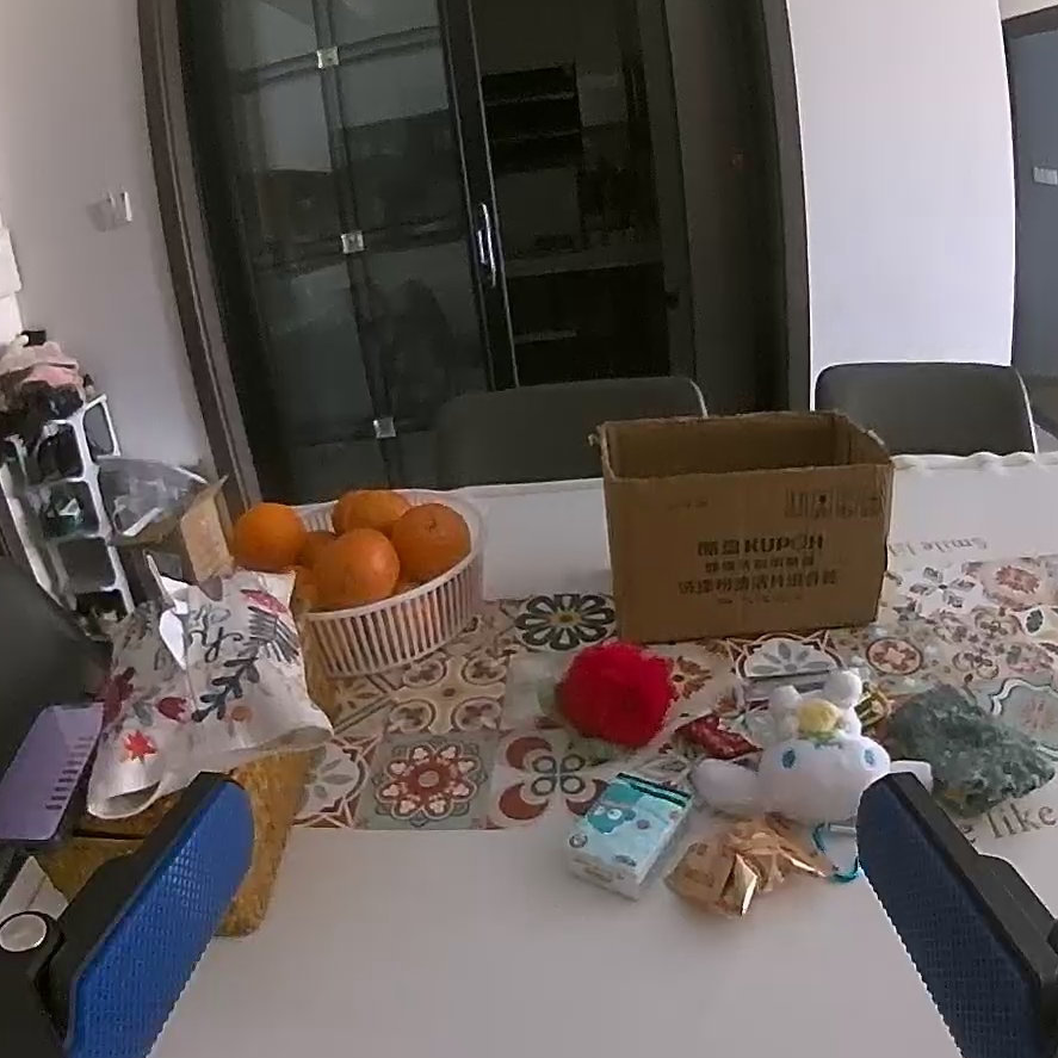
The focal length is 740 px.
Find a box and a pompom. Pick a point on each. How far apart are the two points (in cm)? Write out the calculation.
Box: pixel (744, 526), depth ~ 55.7 cm
Pompom: pixel (612, 693), depth ~ 48.4 cm
Offset across the image ~ 15.9 cm
Depth offset = 55.7 - 48.4 = 7.3 cm
Total distance = sqrt(offset across the image**2 + depth offset**2) = sqrt(15.9**2 + 7.3**2) = 17.5 cm
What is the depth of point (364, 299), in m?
1.743
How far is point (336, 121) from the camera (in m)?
1.516
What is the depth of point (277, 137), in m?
1.529
